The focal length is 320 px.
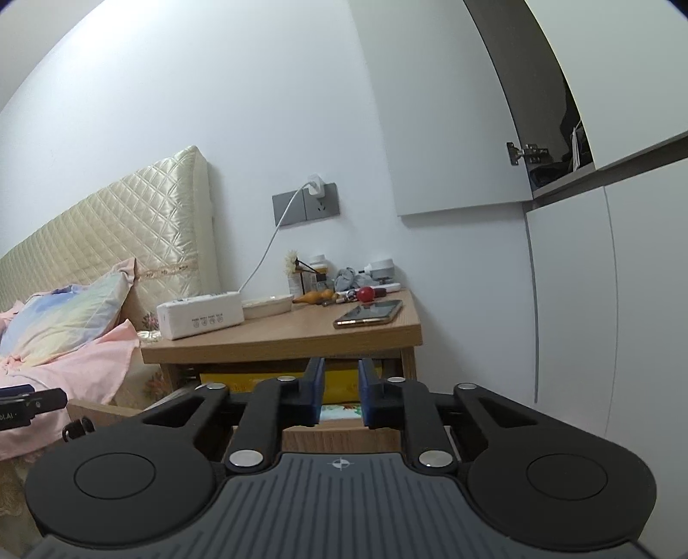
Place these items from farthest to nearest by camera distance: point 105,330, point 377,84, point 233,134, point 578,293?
point 233,134, point 377,84, point 105,330, point 578,293

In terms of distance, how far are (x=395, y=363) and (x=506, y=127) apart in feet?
2.21

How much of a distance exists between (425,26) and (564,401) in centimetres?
104.4

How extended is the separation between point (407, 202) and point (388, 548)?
0.78m

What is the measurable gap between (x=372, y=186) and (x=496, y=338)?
0.50 meters

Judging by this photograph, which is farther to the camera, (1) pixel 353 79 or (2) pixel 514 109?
(1) pixel 353 79

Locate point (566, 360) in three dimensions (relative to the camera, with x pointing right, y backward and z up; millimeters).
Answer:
(489, -557, -157)

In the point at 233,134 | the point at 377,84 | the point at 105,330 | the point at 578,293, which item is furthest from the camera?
the point at 233,134

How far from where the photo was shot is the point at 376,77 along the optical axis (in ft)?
2.39

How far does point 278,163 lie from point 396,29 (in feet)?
1.75

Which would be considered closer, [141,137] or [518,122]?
[518,122]

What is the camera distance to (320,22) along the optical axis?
2.473 feet

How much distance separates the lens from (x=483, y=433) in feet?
0.20

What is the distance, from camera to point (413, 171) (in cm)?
74.3

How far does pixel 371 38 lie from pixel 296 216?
0.57 meters

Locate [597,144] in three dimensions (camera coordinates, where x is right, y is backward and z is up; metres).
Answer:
(0.381, -0.325, 0.213)

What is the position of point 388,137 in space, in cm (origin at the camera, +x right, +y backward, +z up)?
(12.2, -74.5, 38.0)

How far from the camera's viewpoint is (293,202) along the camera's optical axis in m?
0.82

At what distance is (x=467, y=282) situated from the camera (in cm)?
76.3

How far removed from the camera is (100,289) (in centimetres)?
69.2

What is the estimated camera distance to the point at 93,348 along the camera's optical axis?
0.49 metres

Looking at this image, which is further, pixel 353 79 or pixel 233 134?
pixel 233 134

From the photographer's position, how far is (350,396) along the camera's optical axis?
0.43m
